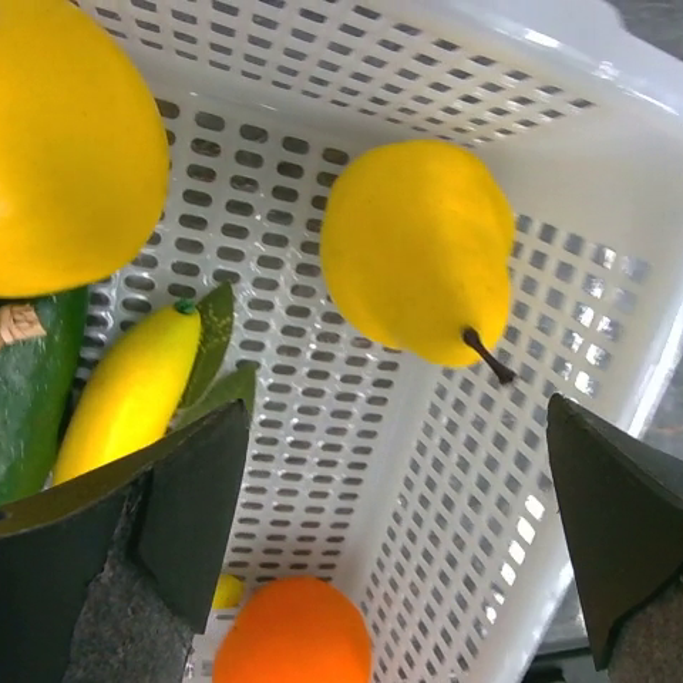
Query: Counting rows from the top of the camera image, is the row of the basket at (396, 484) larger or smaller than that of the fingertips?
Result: Larger
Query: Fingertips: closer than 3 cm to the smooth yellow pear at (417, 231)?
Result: No
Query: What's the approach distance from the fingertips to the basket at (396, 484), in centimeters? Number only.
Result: 4.4
